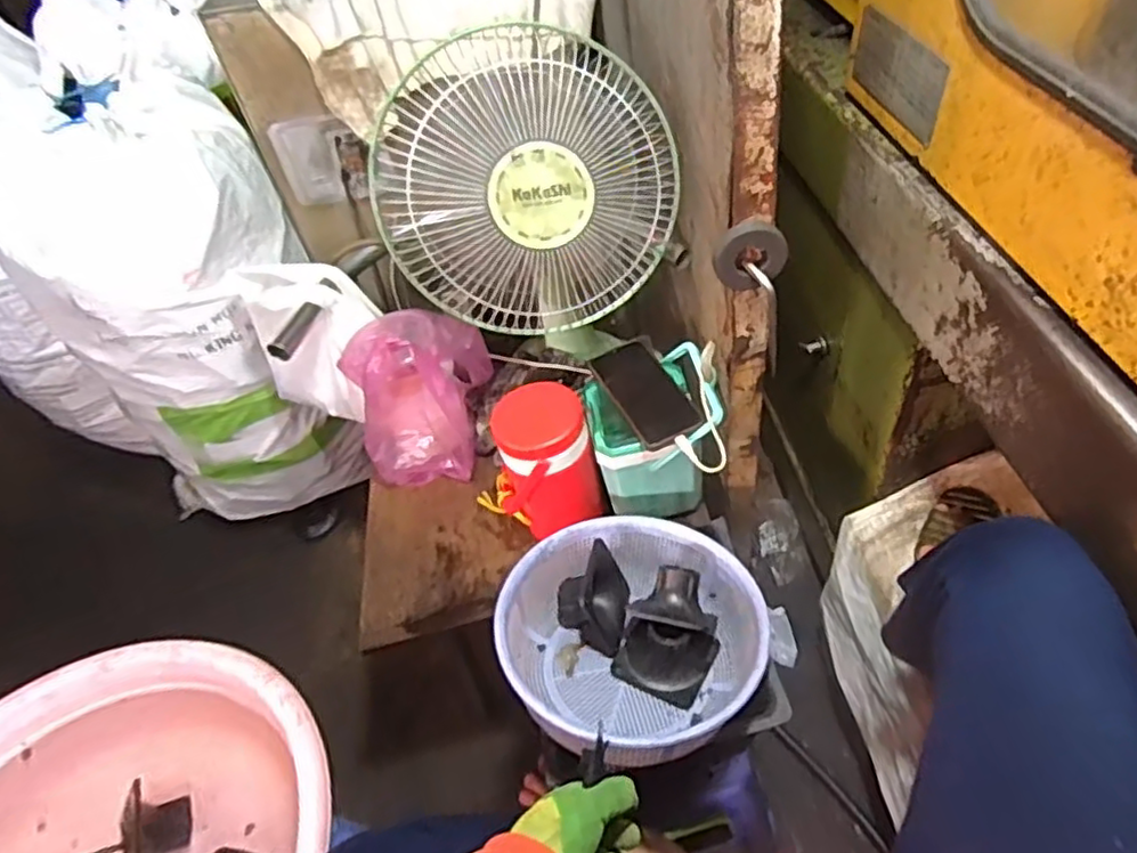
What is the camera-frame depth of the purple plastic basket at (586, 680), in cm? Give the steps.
Opposite edges: (494, 642), (770, 642)
Actual size parallel to the image plane ~ 28.1 cm
Size in the image = 770 - 494 = 276 px
Focal length ~ 730 px
Depth = focal length * actual size / size in the image = 730 * 28.1 / 276 = 74.3 cm
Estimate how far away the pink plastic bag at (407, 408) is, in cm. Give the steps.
Opposite edges: (414, 309), (414, 487)
Actual size parallel to the image plane ~ 23.8 cm
Size in the image = 487 - 309 = 178 px
Depth = focal length * actual size / size in the image = 730 * 23.8 / 178 = 97.6 cm
